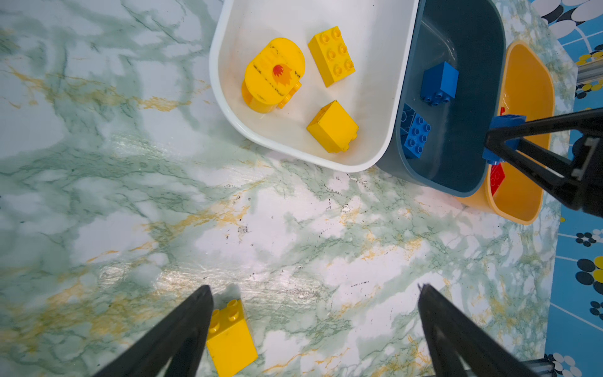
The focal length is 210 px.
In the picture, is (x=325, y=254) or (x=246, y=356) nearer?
(x=246, y=356)

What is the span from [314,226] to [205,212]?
0.115 m

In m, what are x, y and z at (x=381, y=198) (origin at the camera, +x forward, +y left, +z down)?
(0.286, -0.091, 0.029)

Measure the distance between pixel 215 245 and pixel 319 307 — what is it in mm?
139

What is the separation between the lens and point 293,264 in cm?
23.4

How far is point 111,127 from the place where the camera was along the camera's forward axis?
0.169 metres

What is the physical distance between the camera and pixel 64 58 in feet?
0.516

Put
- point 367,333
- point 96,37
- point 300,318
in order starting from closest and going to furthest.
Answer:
point 96,37
point 300,318
point 367,333

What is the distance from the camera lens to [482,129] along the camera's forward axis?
0.941ft

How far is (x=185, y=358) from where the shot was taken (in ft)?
0.260

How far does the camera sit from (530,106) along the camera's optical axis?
1.241 ft

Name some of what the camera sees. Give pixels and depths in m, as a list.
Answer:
- loose yellow brick (231, 339): 0.178 m
- white tub (375, 59): 0.250 m

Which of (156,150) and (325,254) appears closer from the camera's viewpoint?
(156,150)

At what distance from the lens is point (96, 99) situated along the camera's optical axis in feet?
0.540

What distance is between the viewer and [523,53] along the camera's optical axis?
32.5 centimetres

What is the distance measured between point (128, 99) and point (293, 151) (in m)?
0.144

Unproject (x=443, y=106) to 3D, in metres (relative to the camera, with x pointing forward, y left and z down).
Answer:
(0.330, -0.202, -0.101)

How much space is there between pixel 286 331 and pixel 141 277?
15.0cm
